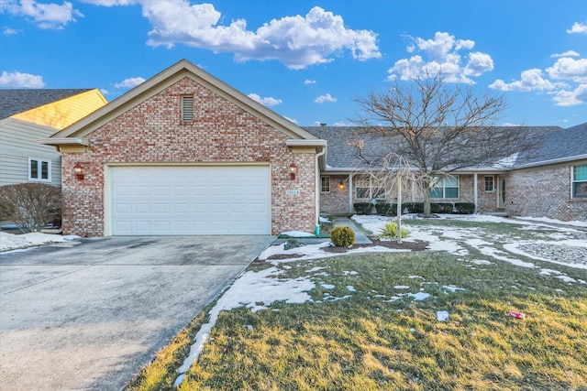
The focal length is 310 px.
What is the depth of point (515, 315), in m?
3.252
